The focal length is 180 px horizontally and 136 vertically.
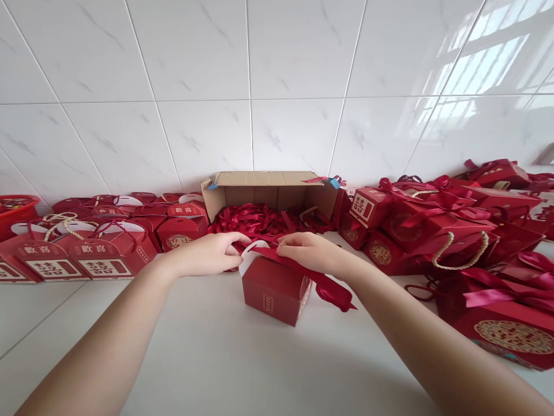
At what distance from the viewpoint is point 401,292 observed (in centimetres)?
19.9

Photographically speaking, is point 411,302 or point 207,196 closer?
point 411,302

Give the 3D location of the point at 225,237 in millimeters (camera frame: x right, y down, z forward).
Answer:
(-70, 53, 242)

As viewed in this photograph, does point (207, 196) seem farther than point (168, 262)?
Yes

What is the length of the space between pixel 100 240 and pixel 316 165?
60.6cm

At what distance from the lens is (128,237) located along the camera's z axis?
1.122ft

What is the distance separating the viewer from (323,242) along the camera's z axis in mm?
228

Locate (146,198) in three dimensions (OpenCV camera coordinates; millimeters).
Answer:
(-443, -41, 573)

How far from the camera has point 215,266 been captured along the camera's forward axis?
200 millimetres

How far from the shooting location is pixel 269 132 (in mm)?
540

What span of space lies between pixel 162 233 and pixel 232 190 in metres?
0.304

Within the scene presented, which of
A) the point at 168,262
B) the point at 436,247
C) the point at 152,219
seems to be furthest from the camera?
the point at 152,219

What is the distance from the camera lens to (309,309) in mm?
326

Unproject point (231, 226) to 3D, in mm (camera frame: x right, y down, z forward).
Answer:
(-134, 70, 519)

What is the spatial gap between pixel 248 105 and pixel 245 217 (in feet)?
1.331

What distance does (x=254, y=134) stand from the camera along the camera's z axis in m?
0.536

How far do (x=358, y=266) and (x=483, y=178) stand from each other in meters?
0.739

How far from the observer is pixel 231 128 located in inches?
20.26

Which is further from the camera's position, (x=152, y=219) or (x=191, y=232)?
(x=152, y=219)

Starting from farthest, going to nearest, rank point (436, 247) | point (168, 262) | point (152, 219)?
1. point (152, 219)
2. point (436, 247)
3. point (168, 262)

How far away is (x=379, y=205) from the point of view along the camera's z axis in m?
0.392

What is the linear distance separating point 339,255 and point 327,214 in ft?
1.261

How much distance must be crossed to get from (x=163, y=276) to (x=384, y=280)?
0.225m
